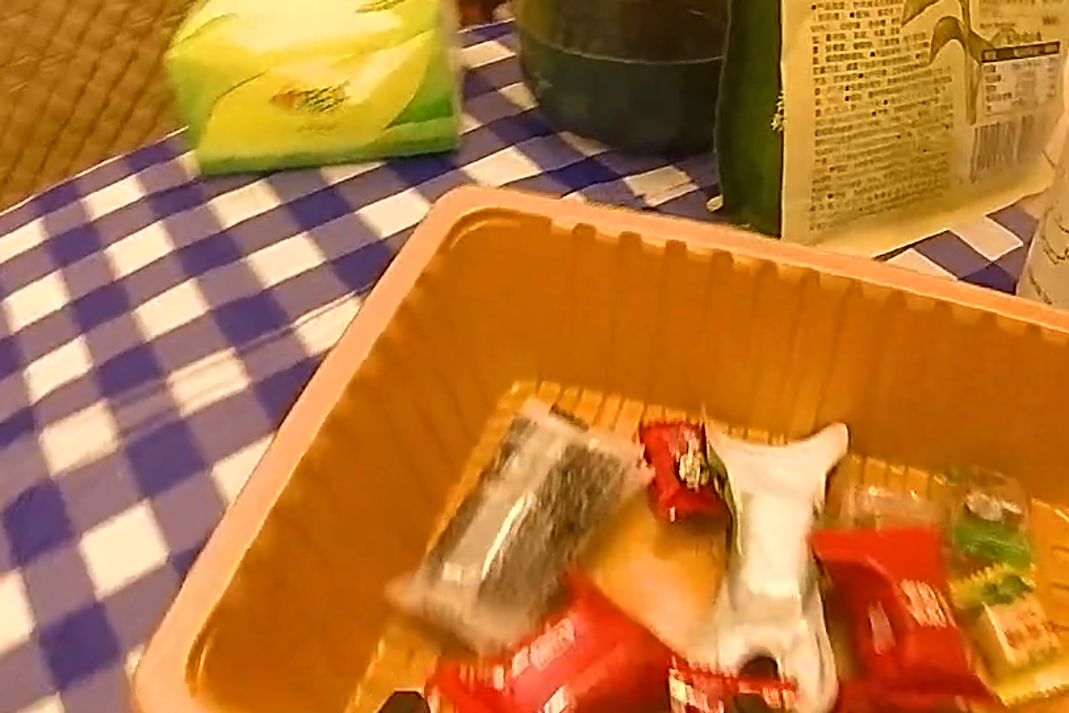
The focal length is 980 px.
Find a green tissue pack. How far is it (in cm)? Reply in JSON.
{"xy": [315, 61], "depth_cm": 40.4}
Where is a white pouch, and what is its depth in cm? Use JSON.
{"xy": [775, 553], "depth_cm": 28.3}
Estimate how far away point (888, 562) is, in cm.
27.7
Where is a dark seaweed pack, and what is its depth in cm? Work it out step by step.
Location: (519, 527)
Edge pixels: (468, 495), (573, 568)
Span in the image = sqrt((573 - 468)^2 + (568 - 495)^2) = 128 px
Physical span: about 3.9 cm
Depth = focal length * physical span / span in the image = 980 * 3.9 / 128 = 29.9 cm
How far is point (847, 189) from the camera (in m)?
0.387
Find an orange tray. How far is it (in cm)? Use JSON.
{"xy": [473, 330], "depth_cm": 33.3}
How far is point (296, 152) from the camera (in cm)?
43.6
